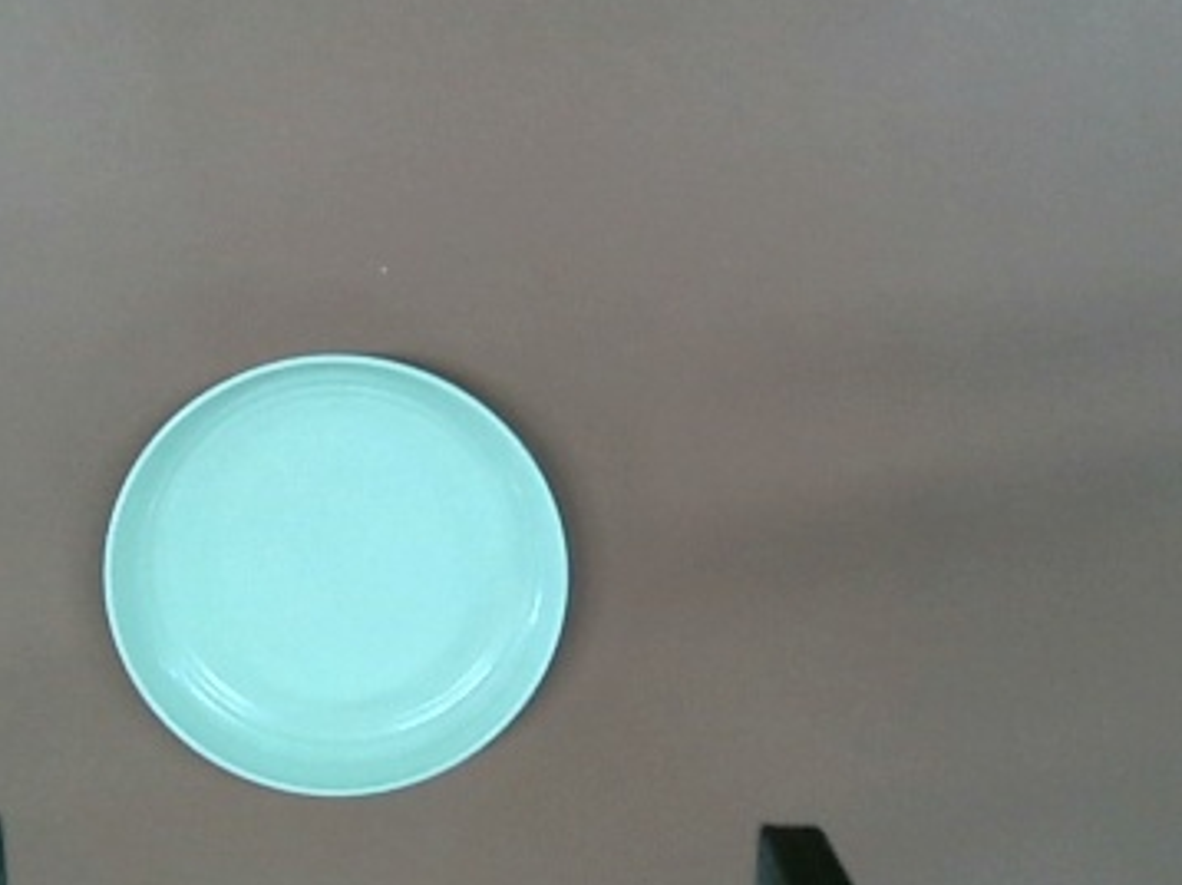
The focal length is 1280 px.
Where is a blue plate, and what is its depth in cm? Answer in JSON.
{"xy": [331, 566], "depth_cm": 56.7}
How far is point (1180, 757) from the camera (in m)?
0.598
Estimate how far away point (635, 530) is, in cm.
57.2
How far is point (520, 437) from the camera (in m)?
0.563
